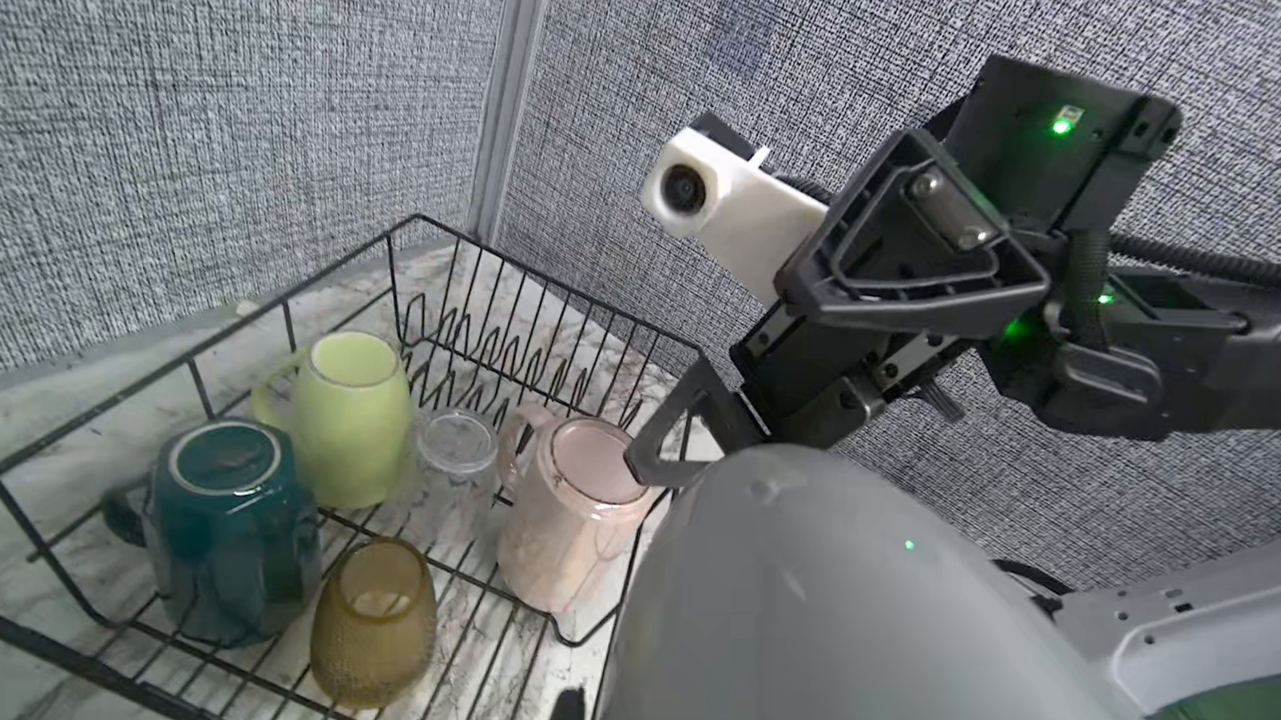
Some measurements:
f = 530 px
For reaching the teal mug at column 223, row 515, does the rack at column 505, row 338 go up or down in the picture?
down
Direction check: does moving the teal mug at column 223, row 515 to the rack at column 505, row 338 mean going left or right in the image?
right
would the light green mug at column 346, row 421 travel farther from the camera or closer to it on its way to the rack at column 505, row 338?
farther
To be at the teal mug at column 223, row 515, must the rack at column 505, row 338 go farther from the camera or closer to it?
closer
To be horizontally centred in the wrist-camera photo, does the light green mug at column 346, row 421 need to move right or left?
right
